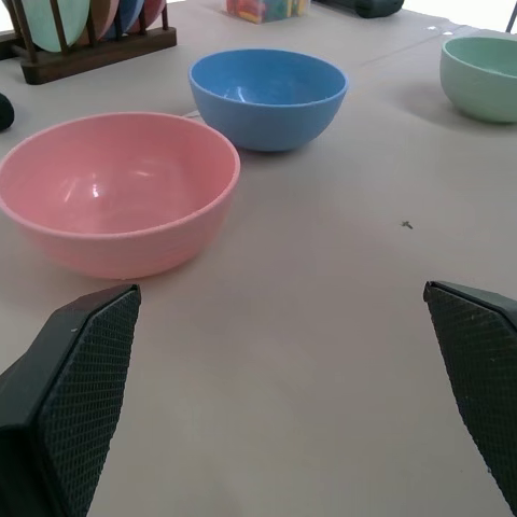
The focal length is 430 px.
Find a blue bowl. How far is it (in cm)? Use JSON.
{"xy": [259, 88], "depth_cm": 40.8}
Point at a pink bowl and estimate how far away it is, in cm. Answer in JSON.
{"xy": [122, 194], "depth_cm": 29.3}
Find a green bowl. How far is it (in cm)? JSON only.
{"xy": [500, 80], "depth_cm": 37.3}
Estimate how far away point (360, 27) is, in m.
0.68
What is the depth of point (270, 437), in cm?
18.4
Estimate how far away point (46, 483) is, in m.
0.06
